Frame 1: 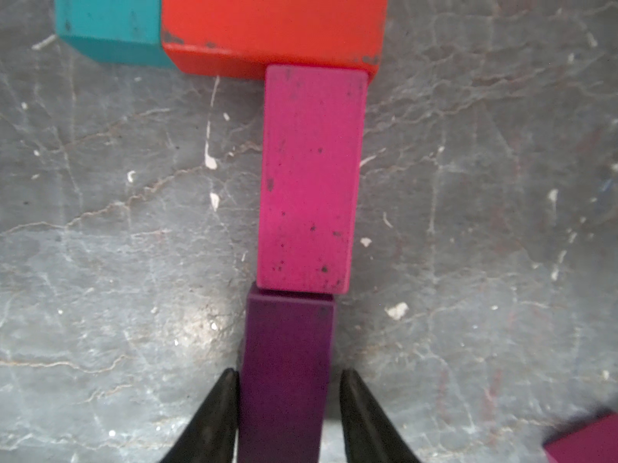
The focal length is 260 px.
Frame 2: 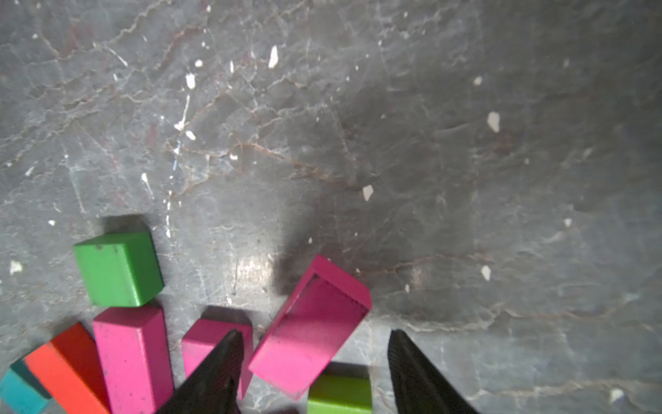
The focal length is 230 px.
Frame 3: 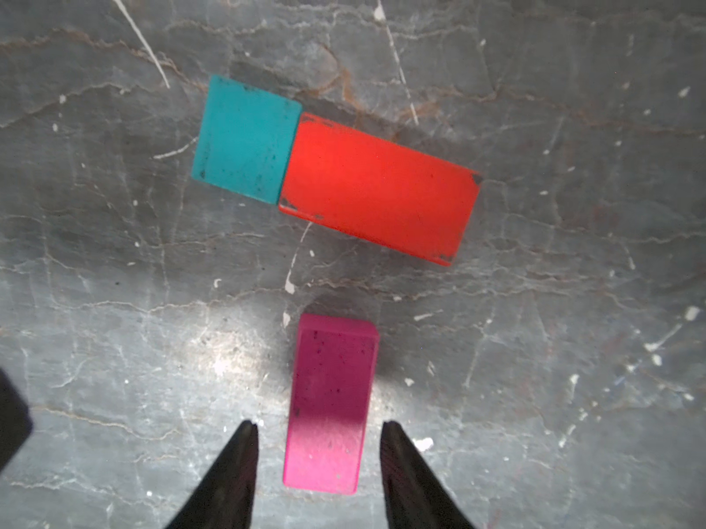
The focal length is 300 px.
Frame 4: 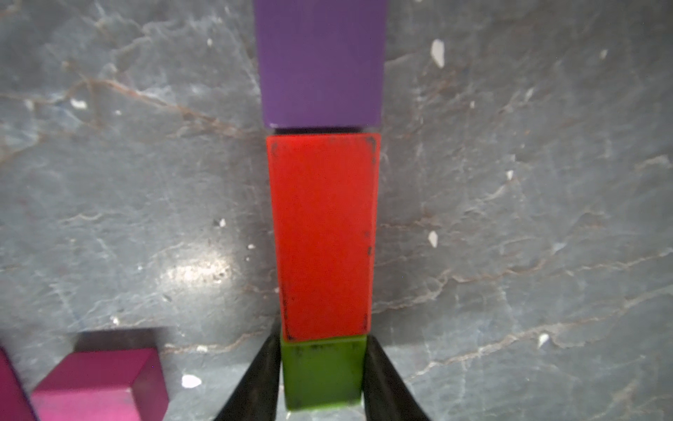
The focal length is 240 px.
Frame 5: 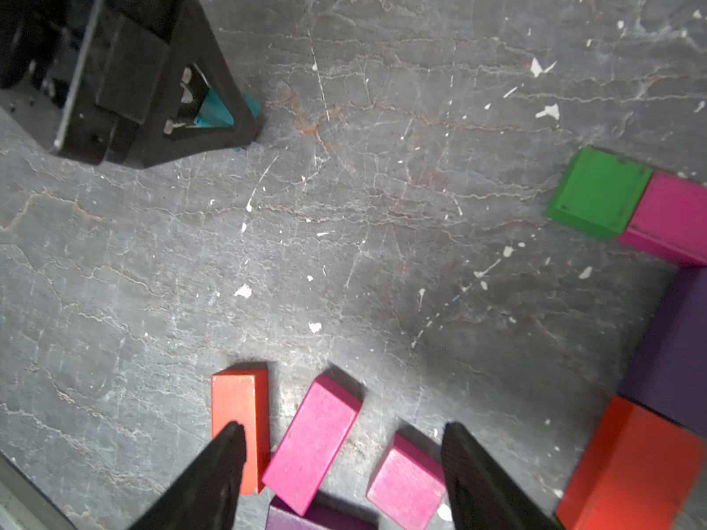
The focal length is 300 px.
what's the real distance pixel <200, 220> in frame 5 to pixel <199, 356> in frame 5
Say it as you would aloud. Three inches
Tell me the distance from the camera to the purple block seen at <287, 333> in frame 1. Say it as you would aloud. Three inches
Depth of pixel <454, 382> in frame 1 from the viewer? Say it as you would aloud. Four inches
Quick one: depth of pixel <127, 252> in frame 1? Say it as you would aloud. Four inches
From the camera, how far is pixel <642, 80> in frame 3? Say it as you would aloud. Four inches
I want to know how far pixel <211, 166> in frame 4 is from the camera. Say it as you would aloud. Three inches
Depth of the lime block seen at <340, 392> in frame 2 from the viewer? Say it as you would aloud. Four inches
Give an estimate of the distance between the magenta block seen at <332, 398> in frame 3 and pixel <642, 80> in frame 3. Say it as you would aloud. Six inches
